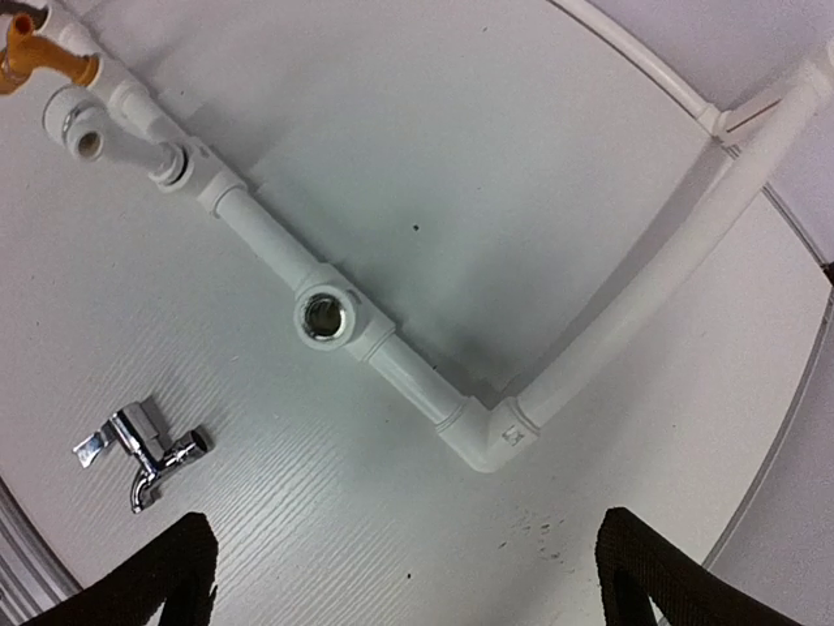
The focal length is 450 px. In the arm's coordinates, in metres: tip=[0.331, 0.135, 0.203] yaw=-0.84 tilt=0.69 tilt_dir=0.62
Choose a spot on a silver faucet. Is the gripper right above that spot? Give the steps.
Silver faucet: pixel (128, 427)
Going straight down, the gripper lands at: (383, 458)
Gap right in the picture ≈ -0.185 m
Gap up in the picture ≈ 0.012 m
Picture right, in the arm's axes = (cos(yaw), sin(yaw)) = (cos(-0.84), sin(-0.84)) = (0.667, -0.745)
Picture up, in the arm's axes = (-sin(yaw), cos(yaw)) = (0.745, 0.667)
Move = gap right * picture right + gap up * picture up = -0.185 * (0.667, -0.745) + 0.012 * (0.745, 0.667) = (-0.114, 0.146) m
Goal = tip + move = (0.331, 0.135) + (-0.114, 0.146) = (0.217, 0.281) m
Length of the move = sqrt((-0.114)^2 + 0.146^2) = 0.185 m
Lined up (within 0.02 m)? 0.185 >= 0.02, so no
